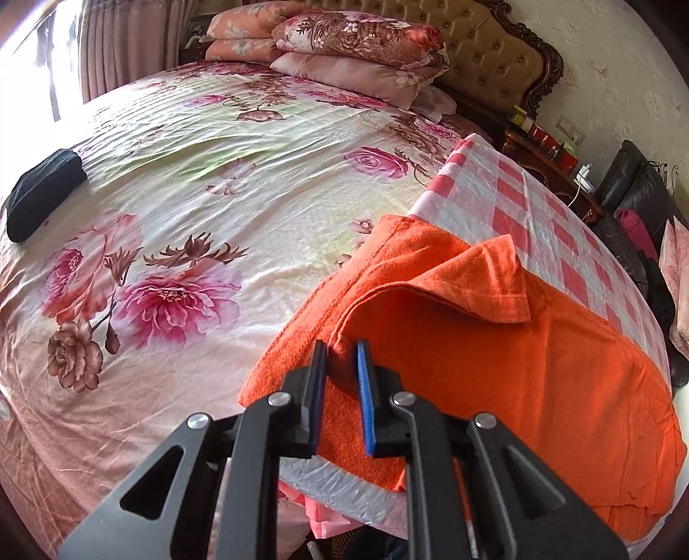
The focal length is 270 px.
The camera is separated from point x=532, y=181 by 0.394 metres.
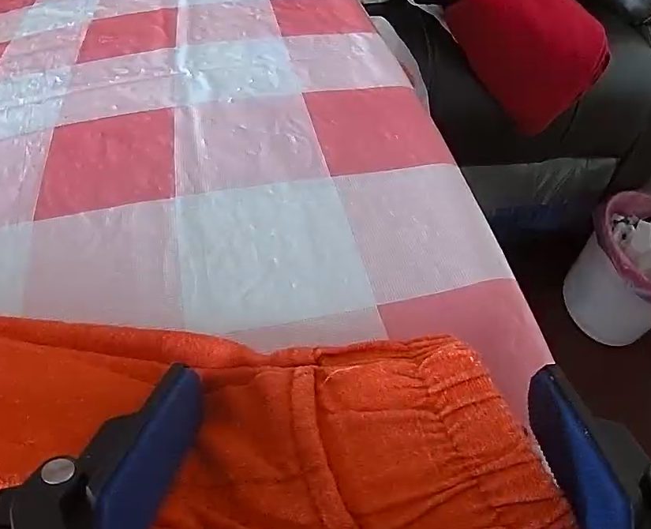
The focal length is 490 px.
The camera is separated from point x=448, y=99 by 0.560 metres.
